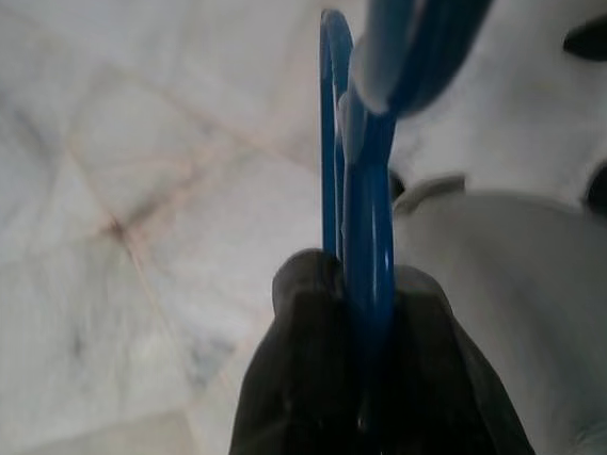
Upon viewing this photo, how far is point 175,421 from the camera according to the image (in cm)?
71.5

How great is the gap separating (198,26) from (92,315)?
18.93 inches

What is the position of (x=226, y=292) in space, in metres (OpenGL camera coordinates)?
(-0.119, -0.101, -0.668)

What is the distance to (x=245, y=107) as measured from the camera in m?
0.63

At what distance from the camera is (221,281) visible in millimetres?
666

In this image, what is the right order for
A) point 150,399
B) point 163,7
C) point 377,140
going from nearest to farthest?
point 377,140
point 163,7
point 150,399

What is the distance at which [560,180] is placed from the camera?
0.59 meters

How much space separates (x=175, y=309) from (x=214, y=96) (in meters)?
0.33

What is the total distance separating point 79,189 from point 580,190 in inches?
29.45

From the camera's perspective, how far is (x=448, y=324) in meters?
0.07

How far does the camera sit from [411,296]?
0.07 metres

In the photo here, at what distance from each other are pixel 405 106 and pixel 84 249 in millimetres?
723

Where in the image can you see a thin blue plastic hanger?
(358, 188)

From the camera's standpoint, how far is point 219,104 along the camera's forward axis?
630mm

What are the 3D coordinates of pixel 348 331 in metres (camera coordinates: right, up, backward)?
(0.007, -0.017, -0.069)

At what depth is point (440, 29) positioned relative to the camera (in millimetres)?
66

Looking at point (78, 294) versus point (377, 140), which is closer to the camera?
point (377, 140)
